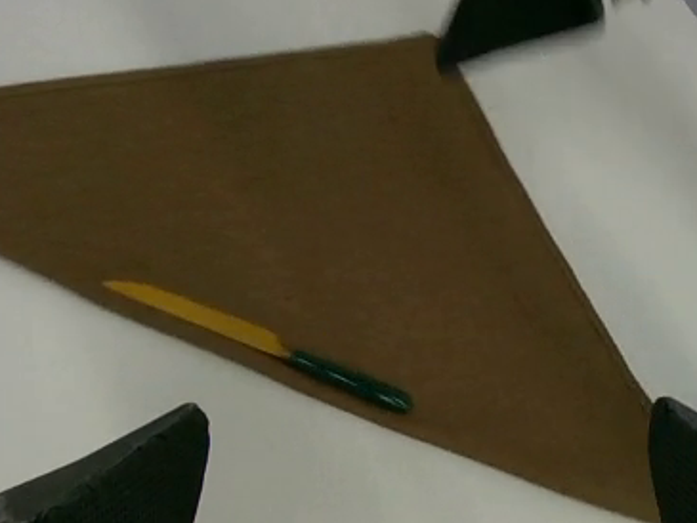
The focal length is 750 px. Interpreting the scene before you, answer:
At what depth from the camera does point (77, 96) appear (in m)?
0.52

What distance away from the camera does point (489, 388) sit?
1.592ft

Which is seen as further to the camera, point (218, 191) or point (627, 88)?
point (627, 88)

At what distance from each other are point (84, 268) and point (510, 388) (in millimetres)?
277

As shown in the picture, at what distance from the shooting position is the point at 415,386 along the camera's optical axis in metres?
0.47

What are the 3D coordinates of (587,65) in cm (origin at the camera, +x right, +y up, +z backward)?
(21.4, 17.5, -66.7)

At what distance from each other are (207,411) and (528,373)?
0.21 metres

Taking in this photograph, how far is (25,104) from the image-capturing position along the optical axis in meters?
0.51

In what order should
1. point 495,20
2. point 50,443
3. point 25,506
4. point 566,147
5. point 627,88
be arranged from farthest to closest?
point 627,88
point 566,147
point 50,443
point 495,20
point 25,506

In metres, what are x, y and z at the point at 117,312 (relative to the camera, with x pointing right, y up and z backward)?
(-0.135, -0.031, -0.456)

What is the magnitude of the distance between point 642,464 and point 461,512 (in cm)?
13.7

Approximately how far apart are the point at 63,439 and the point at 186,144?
0.21 m

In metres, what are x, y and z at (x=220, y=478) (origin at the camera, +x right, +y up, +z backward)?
(-0.071, -0.122, -0.422)

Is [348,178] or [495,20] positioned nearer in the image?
[495,20]

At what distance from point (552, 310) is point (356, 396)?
16.5 cm

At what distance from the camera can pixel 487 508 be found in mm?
447

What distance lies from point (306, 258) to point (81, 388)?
15.9 centimetres

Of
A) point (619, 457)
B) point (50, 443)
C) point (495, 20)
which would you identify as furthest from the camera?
point (619, 457)

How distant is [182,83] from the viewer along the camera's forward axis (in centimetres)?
54.8

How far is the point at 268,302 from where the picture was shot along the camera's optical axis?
479 mm

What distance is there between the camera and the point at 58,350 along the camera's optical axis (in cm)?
43.9

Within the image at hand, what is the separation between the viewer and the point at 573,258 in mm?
558

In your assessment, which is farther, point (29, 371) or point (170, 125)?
point (170, 125)
